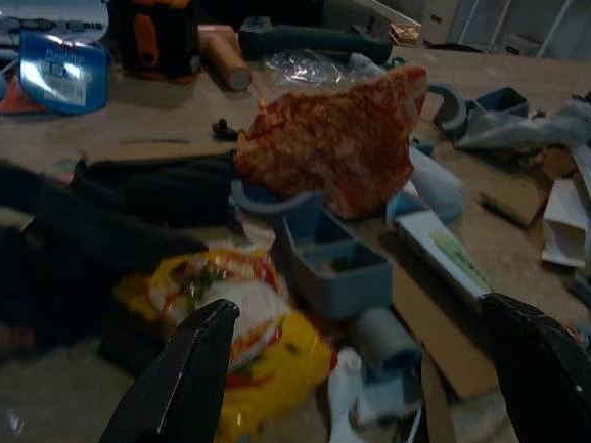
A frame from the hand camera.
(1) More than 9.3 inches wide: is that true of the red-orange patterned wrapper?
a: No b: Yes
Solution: a: No
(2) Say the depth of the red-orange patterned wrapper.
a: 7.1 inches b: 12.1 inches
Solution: b: 12.1 inches
